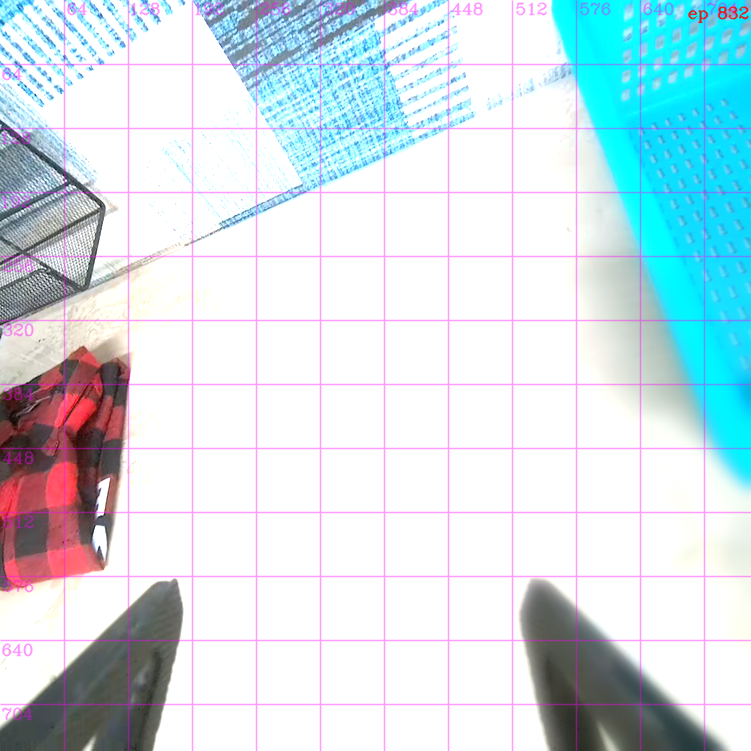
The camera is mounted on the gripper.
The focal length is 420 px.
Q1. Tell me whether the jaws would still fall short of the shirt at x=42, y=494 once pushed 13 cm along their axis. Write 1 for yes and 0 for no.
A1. 1

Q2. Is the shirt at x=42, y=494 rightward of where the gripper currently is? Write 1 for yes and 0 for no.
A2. 0

